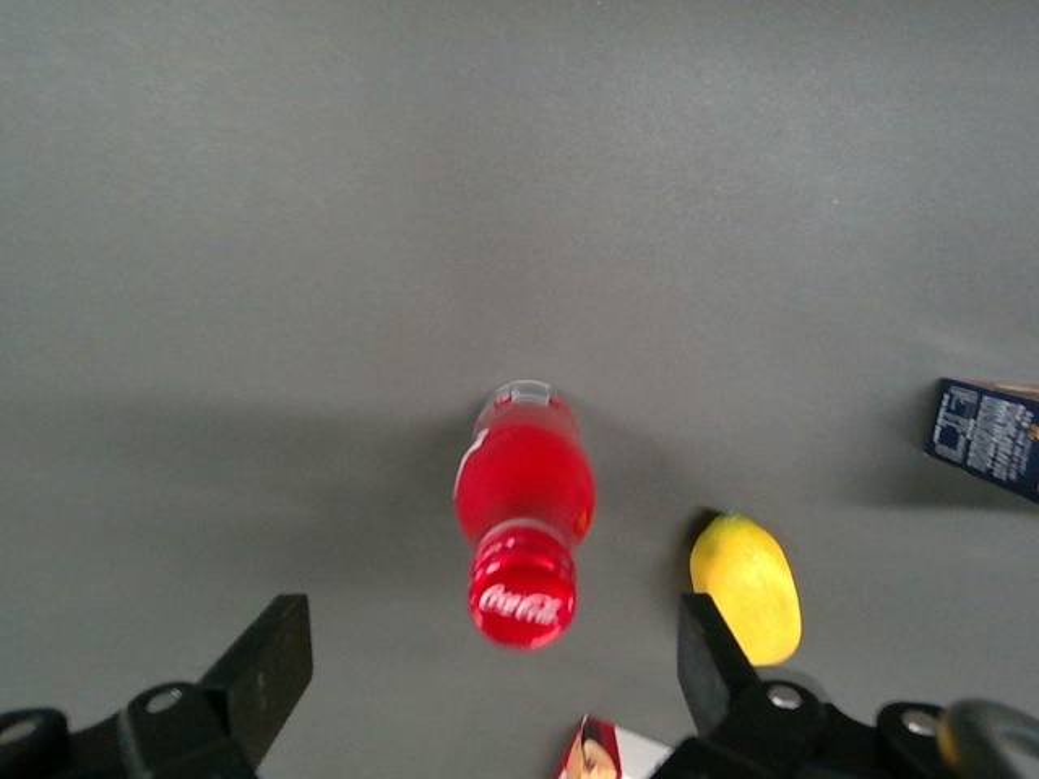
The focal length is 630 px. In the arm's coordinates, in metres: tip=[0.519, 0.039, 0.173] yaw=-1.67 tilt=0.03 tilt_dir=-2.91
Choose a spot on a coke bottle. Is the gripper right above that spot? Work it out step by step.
Coke bottle: at (525, 486)
Spot straight below the gripper: (488, 603)
Gap right in the picture ≈ 0.010 m
Gap up in the picture ≈ 0.015 m
Picture right, in the arm's axes = (cos(yaw), sin(yaw)) = (cos(-1.67), sin(-1.67)) = (-0.099, -0.995)
Picture up, in the arm's axes = (-sin(yaw), cos(yaw)) = (0.995, -0.099)
Move = gap right × picture right + gap up × picture up = 0.010 × (-0.099, -0.995) + 0.015 × (0.995, -0.099) = (0.014, -0.011) m
New position = tip + move = (0.519, 0.039) + (0.014, -0.011) = (0.533, 0.028) m
Length of the move = √(0.014² + (-0.011)²) = 0.018 m
Lined up (within 0.02 m)? 0.018 < 0.02, so yes
